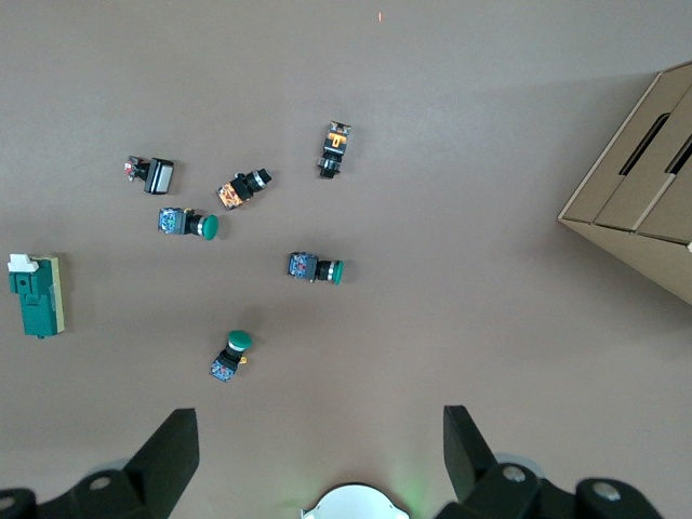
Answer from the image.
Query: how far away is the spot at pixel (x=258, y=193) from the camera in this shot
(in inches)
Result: 24.4 in.
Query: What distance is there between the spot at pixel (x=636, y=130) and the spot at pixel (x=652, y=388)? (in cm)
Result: 41.8 cm.
